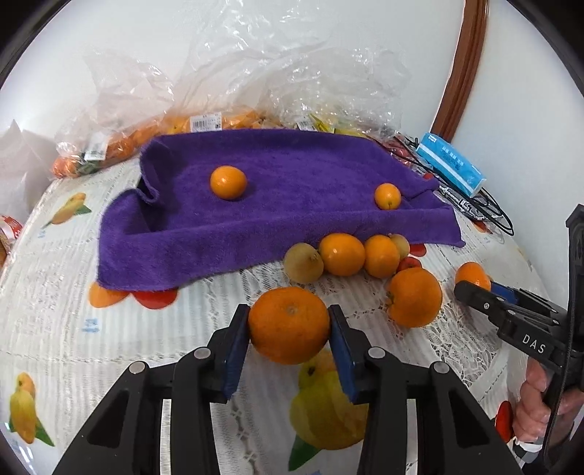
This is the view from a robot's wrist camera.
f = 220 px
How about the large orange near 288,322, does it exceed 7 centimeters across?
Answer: No
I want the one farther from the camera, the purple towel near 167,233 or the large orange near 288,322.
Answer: Farther: the purple towel
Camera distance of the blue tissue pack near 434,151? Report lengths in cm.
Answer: Approximately 35.4 centimeters.
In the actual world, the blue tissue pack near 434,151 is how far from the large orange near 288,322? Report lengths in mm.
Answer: 464 millimeters
